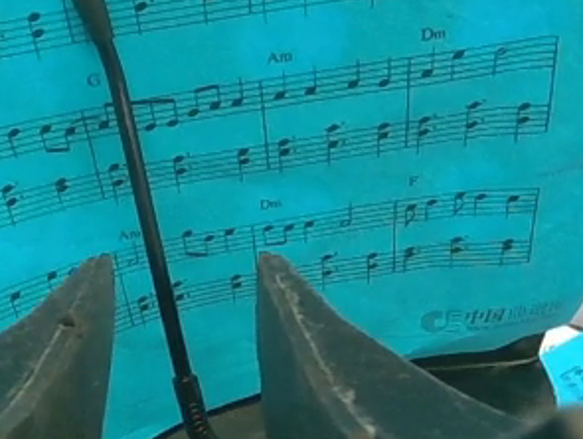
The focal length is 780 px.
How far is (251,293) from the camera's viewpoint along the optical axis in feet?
0.605

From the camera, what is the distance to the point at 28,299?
170 mm

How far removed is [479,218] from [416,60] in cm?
4.6

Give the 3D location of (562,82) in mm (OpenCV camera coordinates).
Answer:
(55, -28, 165)

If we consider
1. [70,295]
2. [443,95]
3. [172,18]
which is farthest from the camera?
[443,95]

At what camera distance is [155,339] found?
187 millimetres

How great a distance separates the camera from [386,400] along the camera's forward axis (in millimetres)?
83

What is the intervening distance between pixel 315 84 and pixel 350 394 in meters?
0.082

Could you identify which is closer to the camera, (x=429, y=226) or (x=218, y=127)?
(x=218, y=127)

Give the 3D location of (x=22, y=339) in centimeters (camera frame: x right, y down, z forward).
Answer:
(-3.5, 1.6, 9.9)

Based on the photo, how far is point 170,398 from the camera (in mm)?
198

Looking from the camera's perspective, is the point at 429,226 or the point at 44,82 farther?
the point at 429,226

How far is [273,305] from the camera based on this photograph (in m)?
0.119

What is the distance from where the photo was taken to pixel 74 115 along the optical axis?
0.483 ft

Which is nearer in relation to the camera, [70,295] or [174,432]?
[70,295]

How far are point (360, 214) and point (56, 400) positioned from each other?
0.332 feet

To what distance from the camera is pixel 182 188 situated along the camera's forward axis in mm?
162

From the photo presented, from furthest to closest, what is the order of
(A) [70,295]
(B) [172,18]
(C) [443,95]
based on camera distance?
1. (C) [443,95]
2. (B) [172,18]
3. (A) [70,295]

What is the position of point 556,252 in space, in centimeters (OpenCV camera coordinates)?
(6.3, 0.7, 19.6)

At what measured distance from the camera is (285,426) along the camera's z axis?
104 mm

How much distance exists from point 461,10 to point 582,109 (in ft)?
0.125

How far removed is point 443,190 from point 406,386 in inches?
3.73

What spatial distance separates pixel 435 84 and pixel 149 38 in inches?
2.31
